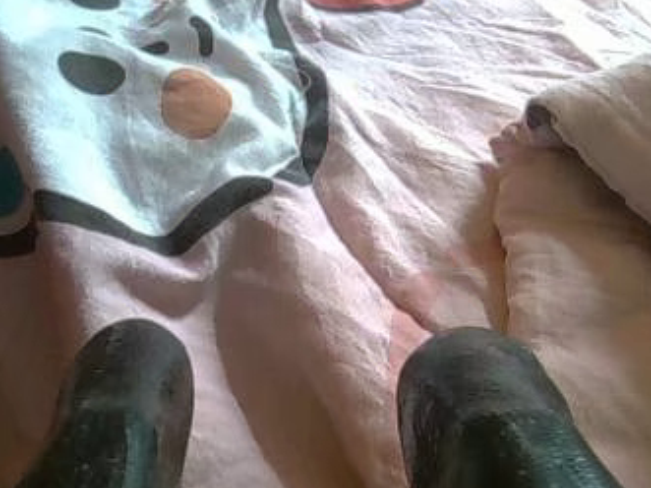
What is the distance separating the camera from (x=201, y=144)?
0.865 ft

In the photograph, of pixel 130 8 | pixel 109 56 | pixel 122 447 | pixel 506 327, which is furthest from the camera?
pixel 130 8

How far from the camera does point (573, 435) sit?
72 millimetres

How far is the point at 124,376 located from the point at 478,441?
37mm

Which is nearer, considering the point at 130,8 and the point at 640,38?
the point at 130,8

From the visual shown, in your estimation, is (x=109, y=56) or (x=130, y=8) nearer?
(x=109, y=56)

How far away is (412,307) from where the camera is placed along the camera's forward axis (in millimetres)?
239

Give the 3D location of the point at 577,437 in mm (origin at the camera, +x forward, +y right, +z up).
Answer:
(72, 22, -17)

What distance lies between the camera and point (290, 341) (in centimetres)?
22.7

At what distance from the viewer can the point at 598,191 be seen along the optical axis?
0.828ft

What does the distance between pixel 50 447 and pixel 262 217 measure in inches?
7.16

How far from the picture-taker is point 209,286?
23.7cm

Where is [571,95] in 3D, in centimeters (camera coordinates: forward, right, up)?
(25.9, 7.5, 4.5)

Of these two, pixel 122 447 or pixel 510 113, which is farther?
pixel 510 113

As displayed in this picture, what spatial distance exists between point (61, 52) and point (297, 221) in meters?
0.103

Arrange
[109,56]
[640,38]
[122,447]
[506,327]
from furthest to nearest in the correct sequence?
[640,38], [109,56], [506,327], [122,447]

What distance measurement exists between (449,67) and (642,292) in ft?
0.425

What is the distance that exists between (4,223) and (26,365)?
0.048m

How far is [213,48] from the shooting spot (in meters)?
0.300

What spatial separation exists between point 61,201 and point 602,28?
239 mm

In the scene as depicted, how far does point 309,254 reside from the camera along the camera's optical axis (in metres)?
0.242

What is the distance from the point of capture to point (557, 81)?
0.321 metres

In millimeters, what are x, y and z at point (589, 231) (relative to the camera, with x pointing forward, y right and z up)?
(246, 77, 3)
